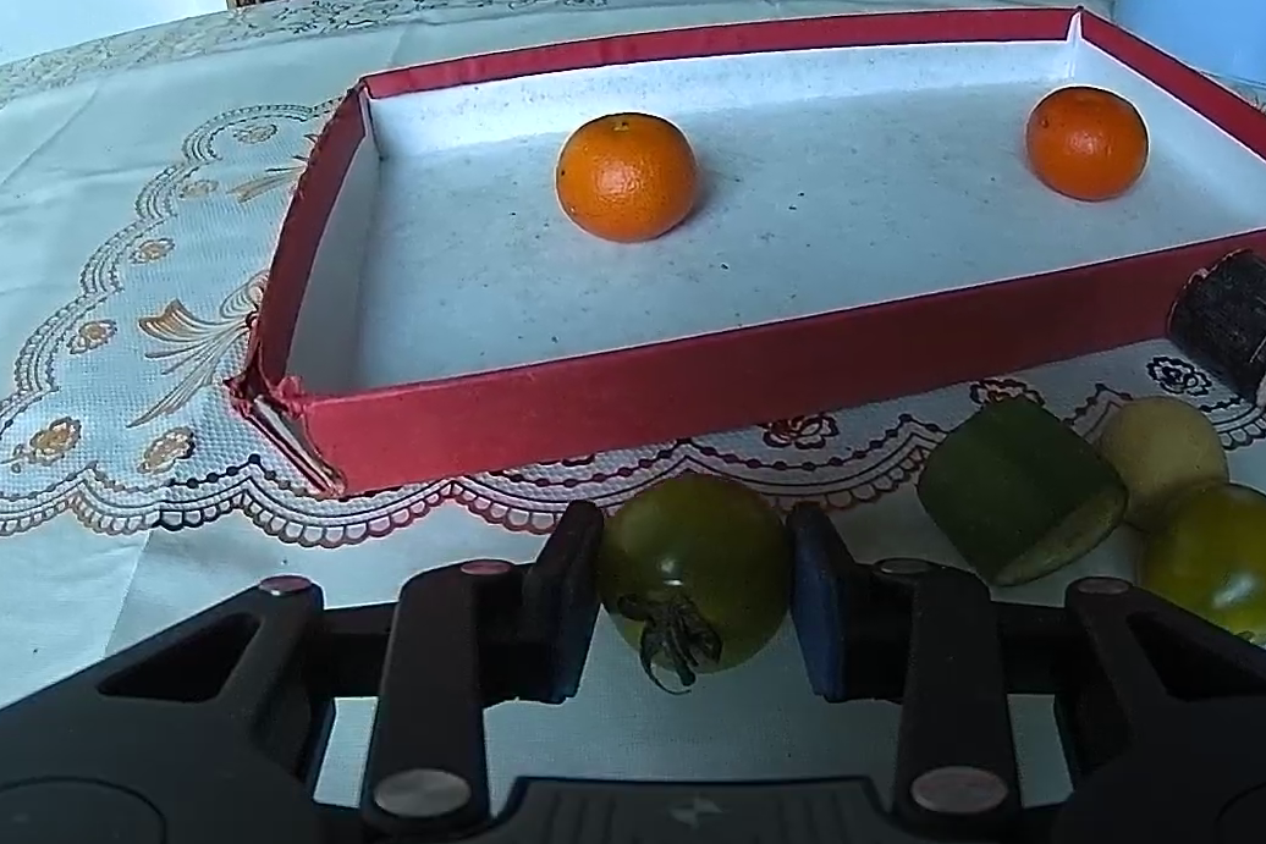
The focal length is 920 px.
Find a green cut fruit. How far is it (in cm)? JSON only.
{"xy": [1022, 494], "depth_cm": 16.0}
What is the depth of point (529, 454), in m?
0.199
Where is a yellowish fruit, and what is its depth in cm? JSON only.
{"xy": [1168, 457], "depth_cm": 17.0}
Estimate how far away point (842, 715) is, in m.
0.148
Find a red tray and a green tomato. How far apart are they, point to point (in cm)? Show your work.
Red tray: at (704, 375), depth ≈ 19.6 cm
Green tomato: at (692, 567), depth ≈ 13.2 cm
Offset across the image ≈ 2.4 cm
Depth offset = 19.6 - 13.2 = 6.4 cm
Straight-line distance = √(offset across the image² + depth offset²) = √(2.4² + 6.4²) = 6.8 cm
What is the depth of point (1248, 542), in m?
0.141
